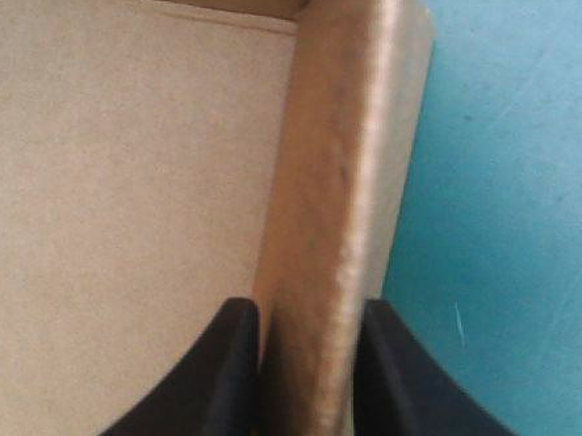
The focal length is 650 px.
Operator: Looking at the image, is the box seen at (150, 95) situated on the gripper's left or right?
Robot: left
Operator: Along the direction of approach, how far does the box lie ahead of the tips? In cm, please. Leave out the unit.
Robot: 8.4
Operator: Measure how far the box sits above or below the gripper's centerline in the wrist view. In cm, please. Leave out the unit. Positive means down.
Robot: -2.8
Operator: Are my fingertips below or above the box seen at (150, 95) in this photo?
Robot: below
